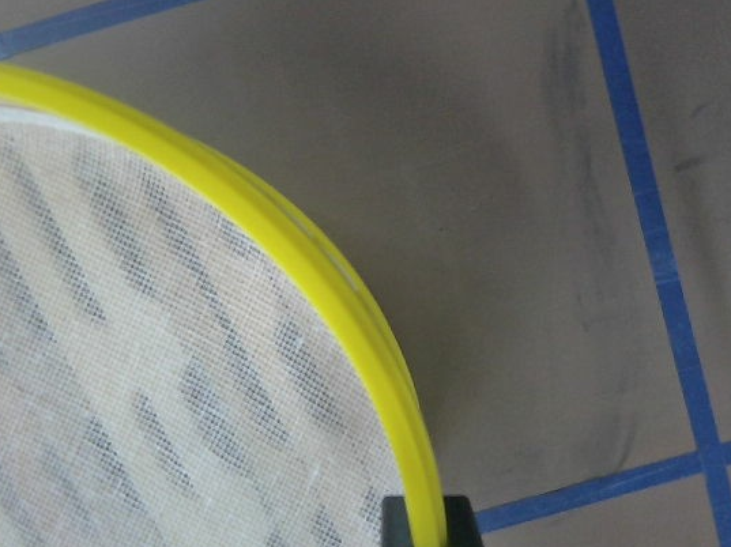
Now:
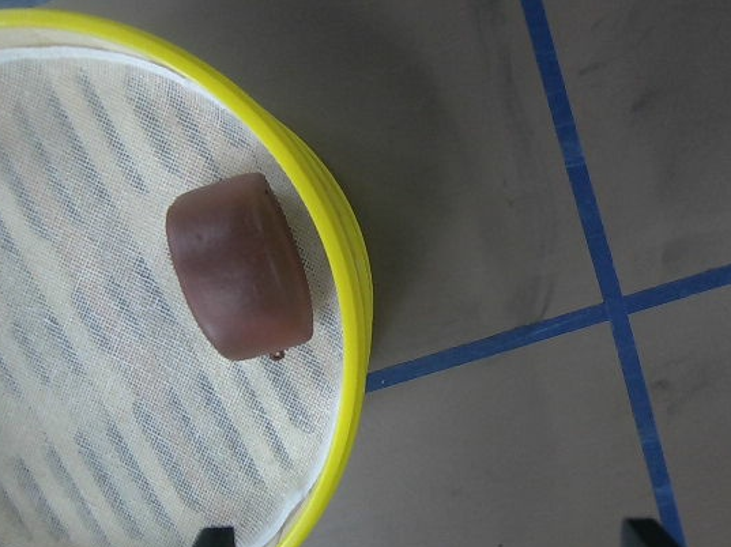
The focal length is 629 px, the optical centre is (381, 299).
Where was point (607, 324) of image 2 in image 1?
[701, 477]
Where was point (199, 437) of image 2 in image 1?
out of view
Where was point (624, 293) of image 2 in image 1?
[722, 439]
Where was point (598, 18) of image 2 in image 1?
[699, 103]
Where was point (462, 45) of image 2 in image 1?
[531, 131]
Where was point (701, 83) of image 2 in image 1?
out of view
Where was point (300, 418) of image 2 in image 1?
out of view
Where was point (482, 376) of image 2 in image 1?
[544, 539]
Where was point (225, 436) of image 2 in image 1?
out of view
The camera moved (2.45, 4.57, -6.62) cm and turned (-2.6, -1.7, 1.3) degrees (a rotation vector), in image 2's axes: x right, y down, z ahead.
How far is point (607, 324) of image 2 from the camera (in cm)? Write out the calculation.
Match in image 1: (701, 477)
Lens distortion: small
Corrected for the turn = (701, 477) rotated by (2.6, 1.7, -1.3) degrees = (725, 442)
Shift in x = 725 - 607 = 118 px
Pixels from centre = 725 - 381 = 344 px
Depth = (focal length * move right - pixels from centre * move ahead) / shift = (629 * 2.45 - 344 * (-6.62)) / 118 = (1541.05 - (-2277.28)) / 118 = 3818.33 / 118 = 32.4 cm
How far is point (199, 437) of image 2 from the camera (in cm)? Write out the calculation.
Match in image 1: out of view, so can't triangulate
Depth ~ 24.4 cm
